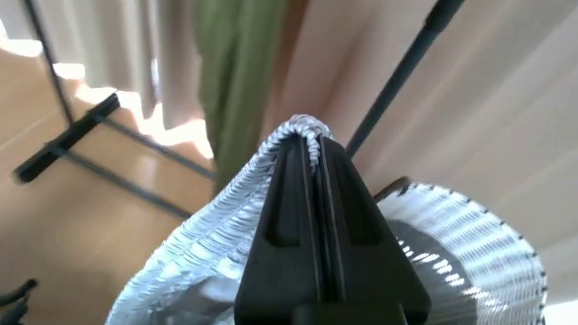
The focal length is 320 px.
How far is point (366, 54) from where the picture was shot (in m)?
0.650

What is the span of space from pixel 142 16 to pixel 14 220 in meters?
0.586

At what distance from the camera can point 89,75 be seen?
1.022 m

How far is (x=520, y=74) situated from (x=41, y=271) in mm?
1091

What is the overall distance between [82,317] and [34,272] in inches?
6.15

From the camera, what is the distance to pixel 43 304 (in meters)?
0.688

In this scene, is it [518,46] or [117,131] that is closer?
[518,46]

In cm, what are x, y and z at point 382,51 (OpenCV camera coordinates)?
(18.9, -22.2, 63.5)

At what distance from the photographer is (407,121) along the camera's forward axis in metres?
0.753

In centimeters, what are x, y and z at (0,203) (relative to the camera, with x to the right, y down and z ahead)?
(-70.5, 10.2, 77.2)

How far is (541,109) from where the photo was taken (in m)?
0.637

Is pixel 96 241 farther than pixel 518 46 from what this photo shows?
Yes

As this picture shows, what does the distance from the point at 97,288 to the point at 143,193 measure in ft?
0.840

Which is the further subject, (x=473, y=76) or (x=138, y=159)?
(x=138, y=159)

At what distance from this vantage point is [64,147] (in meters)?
0.885

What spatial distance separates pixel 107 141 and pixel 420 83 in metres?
0.854

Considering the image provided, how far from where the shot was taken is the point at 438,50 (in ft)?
1.981

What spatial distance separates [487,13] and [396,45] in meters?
0.155

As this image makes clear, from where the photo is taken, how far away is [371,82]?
698 mm

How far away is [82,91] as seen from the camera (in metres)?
1.002

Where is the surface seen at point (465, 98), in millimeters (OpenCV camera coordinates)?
(373, -135, 665)
